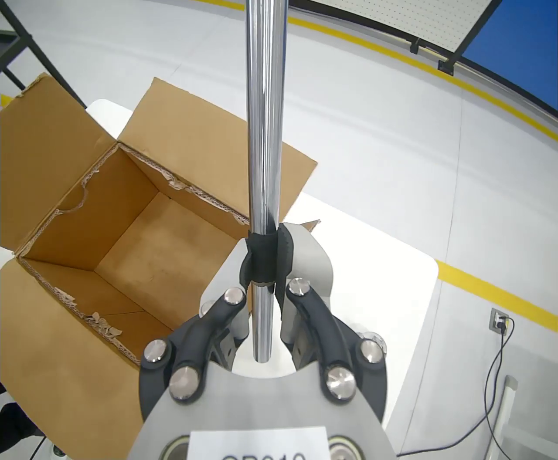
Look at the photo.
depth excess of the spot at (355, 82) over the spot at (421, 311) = 0.995 metres
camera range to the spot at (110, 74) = 1.180 metres
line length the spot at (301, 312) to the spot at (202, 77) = 1.581 metres
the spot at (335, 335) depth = 0.065 metres
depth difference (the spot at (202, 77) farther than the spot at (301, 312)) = 1.178 metres
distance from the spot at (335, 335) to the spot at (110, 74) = 1.789 metres
